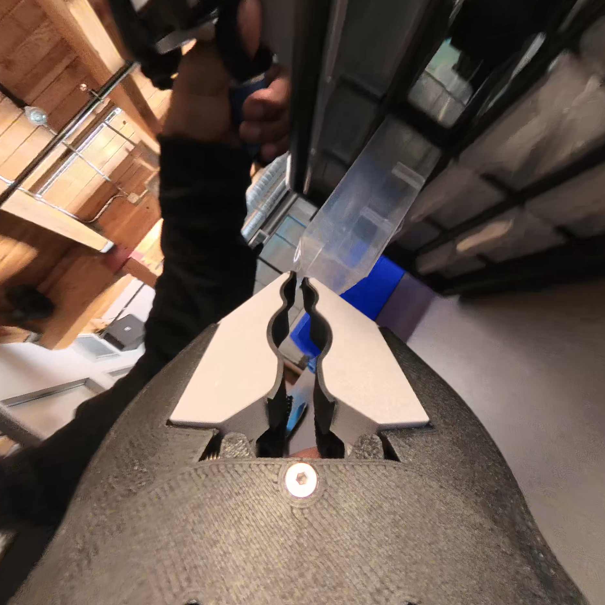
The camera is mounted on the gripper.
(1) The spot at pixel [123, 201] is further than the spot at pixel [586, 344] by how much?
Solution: About 2893 millimetres.
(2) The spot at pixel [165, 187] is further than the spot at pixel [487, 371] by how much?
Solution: About 72 millimetres.
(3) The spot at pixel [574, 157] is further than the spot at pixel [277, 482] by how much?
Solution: About 70 millimetres.
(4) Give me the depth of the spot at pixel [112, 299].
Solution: About 3824 millimetres.
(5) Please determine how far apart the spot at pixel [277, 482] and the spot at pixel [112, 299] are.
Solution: About 4685 millimetres.
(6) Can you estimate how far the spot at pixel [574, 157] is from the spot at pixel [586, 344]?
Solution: About 93 millimetres.
